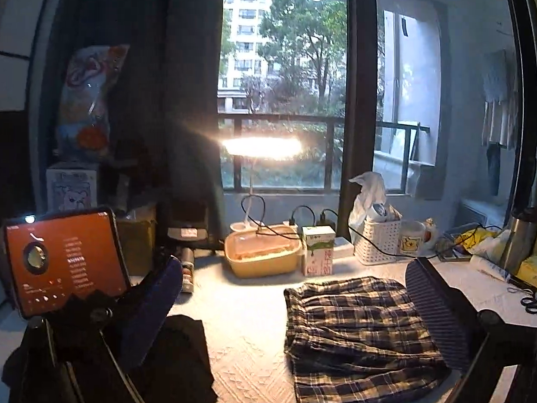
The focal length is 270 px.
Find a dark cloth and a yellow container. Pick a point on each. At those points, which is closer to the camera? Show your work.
Dark cloth: at (362, 352), depth ≈ 30.3 cm
Yellow container: at (252, 255), depth ≈ 54.0 cm
Depths: 30.3 < 54.0
Closer to the camera: dark cloth
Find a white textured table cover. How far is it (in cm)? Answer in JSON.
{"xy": [242, 315], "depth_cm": 42.3}
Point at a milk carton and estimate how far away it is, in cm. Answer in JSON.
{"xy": [319, 239], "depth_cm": 56.3}
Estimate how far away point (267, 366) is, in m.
0.315
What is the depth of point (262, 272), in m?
0.547
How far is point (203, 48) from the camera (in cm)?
51.9
